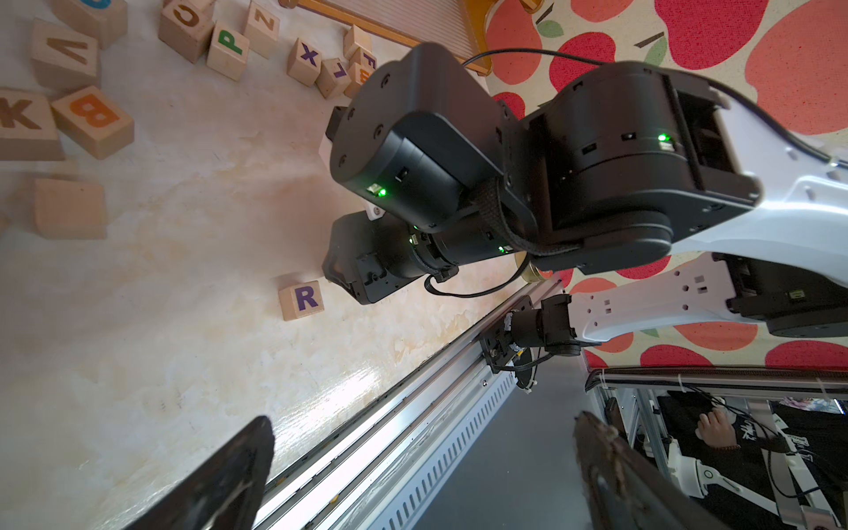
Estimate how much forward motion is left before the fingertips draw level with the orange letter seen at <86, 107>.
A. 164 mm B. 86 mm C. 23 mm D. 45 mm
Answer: A. 164 mm
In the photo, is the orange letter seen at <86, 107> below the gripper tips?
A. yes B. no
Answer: B. no
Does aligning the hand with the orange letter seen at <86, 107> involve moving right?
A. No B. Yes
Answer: A. No
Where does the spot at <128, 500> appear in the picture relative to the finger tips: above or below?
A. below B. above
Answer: A. below
